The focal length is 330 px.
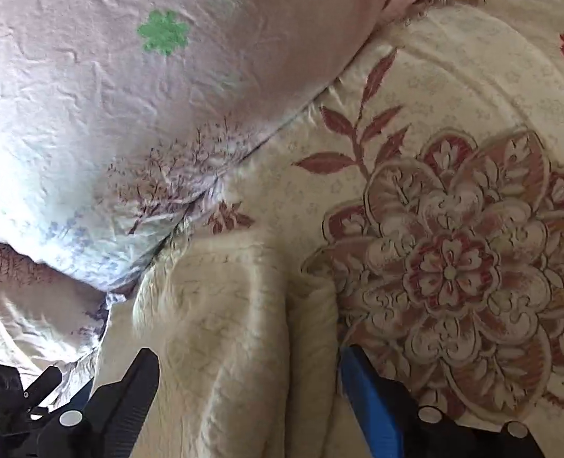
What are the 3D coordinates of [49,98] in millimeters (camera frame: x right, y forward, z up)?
(-118, 129, 74)

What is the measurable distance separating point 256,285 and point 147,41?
12.9 centimetres

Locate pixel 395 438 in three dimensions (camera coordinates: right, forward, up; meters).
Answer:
(0.030, 0.065, -0.051)

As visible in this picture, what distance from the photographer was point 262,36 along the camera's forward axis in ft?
0.48

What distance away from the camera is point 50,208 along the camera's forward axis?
7.71 inches

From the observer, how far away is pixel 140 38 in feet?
0.41

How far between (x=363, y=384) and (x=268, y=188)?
146mm

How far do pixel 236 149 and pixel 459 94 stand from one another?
0.15 metres

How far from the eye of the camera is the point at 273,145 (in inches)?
8.74

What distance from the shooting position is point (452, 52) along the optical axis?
0.474 feet

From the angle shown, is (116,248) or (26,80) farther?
(116,248)

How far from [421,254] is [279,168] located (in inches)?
4.38

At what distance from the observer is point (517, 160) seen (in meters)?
0.11

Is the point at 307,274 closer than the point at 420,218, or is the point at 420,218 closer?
the point at 420,218

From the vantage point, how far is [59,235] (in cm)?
22.6

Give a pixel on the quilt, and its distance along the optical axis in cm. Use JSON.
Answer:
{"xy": [463, 253], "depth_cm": 11.9}

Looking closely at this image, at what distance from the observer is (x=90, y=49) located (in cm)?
11.8

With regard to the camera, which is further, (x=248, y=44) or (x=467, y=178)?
(x=248, y=44)
